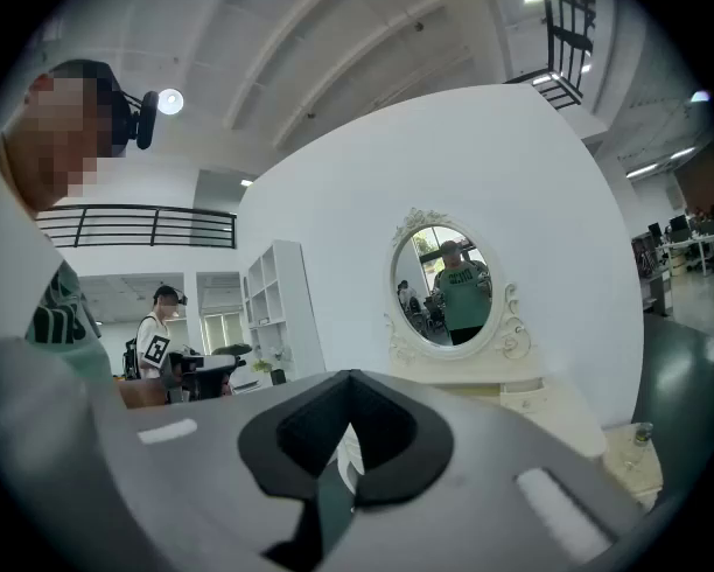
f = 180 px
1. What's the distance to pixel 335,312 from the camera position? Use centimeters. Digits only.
116.3
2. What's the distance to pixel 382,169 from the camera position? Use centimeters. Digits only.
88.4
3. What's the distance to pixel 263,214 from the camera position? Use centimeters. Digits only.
189.9
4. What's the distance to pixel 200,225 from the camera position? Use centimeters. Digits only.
253.8
